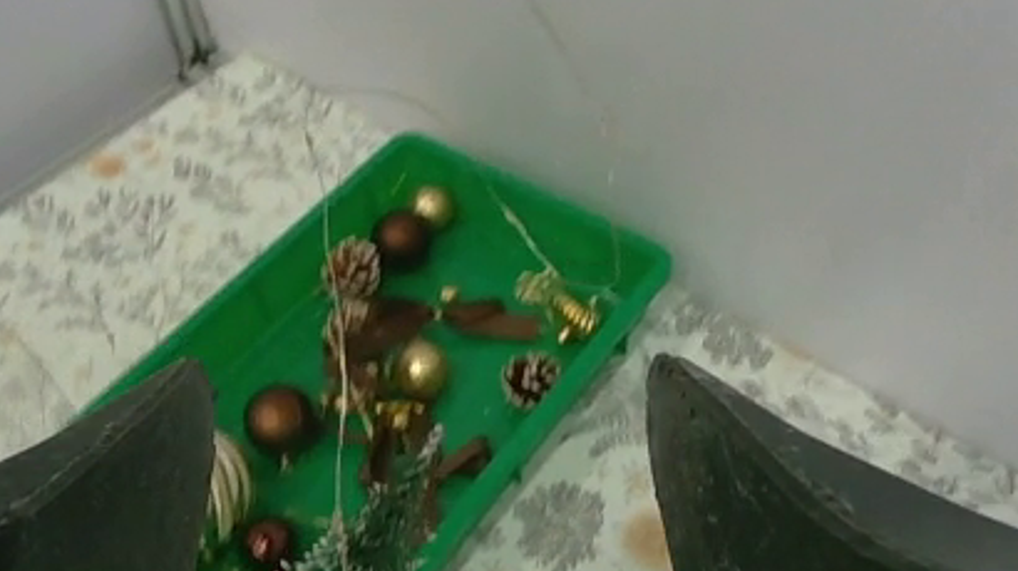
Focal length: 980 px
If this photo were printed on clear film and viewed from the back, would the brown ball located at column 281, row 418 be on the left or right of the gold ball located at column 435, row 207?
Right
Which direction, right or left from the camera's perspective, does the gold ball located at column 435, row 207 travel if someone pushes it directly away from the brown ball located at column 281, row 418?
Right
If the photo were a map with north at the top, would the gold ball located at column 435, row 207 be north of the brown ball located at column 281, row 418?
Yes
